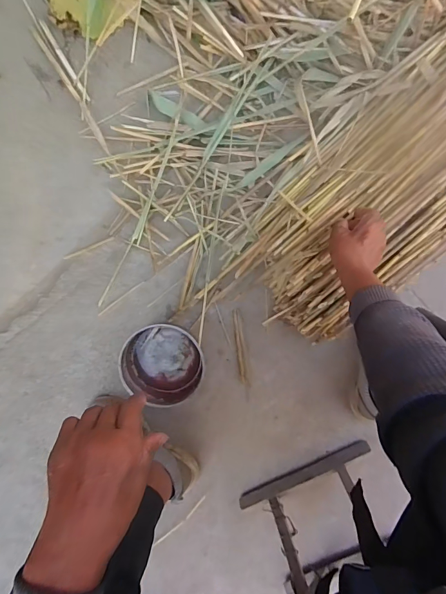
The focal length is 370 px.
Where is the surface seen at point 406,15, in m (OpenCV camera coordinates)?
(0.292, -0.448, 0.590)

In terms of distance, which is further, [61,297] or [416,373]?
[61,297]

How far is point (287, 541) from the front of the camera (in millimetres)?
707

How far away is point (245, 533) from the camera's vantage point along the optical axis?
82.7cm

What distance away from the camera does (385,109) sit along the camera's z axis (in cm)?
63.3

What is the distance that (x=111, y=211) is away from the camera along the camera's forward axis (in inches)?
29.21

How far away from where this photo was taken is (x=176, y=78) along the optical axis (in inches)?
26.74

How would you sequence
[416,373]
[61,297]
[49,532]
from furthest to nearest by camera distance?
[61,297] → [416,373] → [49,532]

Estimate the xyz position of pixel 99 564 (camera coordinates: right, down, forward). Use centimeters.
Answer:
(-9.6, 20.9, 28.9)

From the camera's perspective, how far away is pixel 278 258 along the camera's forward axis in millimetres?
673

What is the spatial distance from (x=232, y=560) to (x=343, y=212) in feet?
2.605

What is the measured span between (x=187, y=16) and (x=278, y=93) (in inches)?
7.90

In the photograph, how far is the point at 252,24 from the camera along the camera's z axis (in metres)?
0.635

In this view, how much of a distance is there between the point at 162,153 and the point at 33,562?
614 millimetres

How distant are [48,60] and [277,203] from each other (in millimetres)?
482

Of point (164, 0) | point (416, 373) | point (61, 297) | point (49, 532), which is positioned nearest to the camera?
point (49, 532)

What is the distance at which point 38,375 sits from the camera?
809 mm

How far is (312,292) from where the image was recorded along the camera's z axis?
0.684 meters

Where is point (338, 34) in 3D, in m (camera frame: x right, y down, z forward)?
(0.189, -0.431, 0.608)

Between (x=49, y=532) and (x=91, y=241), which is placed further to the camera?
(x=91, y=241)

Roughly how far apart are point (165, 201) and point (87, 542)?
576 millimetres

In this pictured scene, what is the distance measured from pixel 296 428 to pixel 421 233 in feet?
1.511
